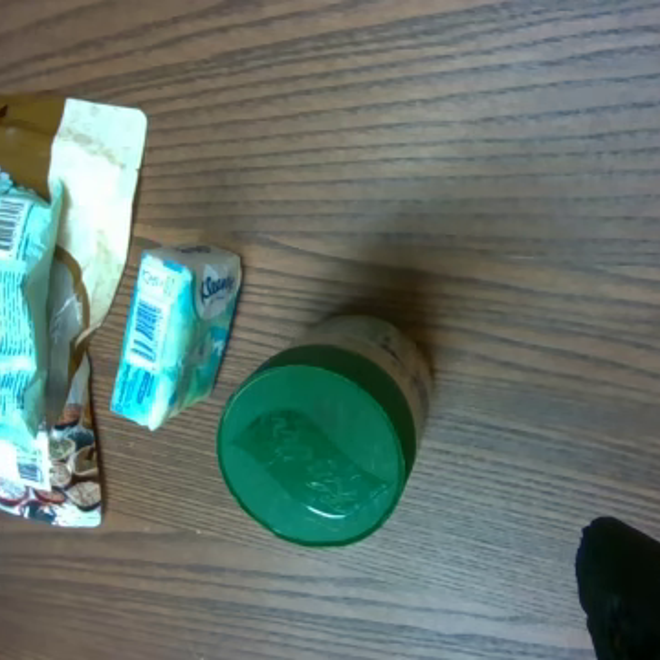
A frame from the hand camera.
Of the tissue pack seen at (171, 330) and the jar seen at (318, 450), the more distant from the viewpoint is the tissue pack.
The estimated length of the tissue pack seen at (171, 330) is 3.1 in.
